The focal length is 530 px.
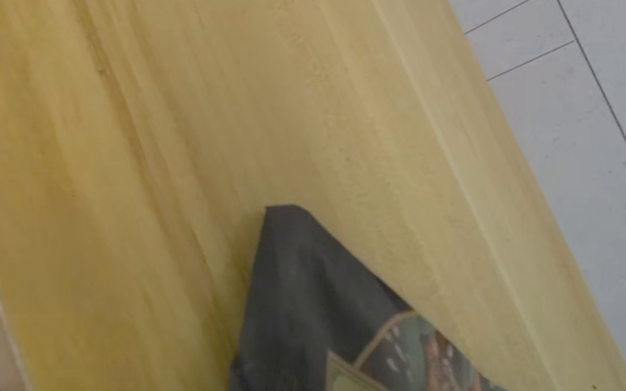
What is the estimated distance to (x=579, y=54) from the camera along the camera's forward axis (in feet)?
1.318

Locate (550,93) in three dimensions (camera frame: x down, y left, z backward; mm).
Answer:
(-69, -159, -417)

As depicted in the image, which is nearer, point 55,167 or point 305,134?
point 55,167

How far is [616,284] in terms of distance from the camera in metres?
0.430

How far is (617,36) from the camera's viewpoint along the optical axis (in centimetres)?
38.8

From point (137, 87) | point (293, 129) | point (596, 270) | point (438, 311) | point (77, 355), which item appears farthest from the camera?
point (596, 270)

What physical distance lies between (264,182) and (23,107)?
5.1 centimetres

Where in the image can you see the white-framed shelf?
[192, 0]

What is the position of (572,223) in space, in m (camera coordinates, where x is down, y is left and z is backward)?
(0.015, -0.174, -0.433)

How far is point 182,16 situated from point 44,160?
0.045m

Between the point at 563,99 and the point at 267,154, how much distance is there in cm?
35.2

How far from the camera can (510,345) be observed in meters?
0.167

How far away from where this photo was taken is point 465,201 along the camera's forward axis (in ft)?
0.575

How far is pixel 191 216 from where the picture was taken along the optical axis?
94 millimetres

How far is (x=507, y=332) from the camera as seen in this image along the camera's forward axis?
169 mm

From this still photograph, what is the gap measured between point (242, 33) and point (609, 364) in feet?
0.558

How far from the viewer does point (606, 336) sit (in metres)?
0.222

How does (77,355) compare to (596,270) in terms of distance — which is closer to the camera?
(77,355)
